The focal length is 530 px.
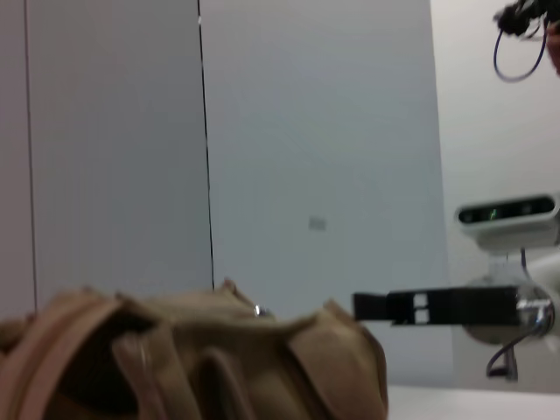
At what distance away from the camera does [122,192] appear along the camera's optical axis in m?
0.72

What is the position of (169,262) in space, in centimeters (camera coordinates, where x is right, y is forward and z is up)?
(-16.1, 82.0, -7.8)

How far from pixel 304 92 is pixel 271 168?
0.456ft

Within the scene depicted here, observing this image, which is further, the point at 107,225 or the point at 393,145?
the point at 393,145

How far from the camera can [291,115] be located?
90.3cm

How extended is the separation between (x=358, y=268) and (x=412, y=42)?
36.8 centimetres

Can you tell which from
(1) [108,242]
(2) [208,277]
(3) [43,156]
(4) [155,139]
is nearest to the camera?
(3) [43,156]

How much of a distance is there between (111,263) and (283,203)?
0.33 metres

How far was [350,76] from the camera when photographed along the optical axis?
86.9cm

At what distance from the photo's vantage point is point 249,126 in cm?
93.1

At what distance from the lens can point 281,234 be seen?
92.2 cm

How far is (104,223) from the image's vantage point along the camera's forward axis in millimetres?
683

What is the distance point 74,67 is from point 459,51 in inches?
61.39

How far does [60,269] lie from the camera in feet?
2.00

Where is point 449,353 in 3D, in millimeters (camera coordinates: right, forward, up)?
(288, 884, -233)

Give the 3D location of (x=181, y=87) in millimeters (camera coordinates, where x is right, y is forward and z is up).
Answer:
(-154, 887, 207)

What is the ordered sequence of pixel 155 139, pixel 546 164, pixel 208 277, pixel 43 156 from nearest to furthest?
1. pixel 43 156
2. pixel 155 139
3. pixel 208 277
4. pixel 546 164

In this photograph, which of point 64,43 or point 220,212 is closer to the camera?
point 64,43

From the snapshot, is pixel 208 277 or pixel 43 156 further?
pixel 208 277

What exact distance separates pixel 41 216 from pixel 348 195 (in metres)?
0.48

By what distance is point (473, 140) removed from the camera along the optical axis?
1.92 metres

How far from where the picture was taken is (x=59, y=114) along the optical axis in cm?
62.2

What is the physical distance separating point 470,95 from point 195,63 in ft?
4.19
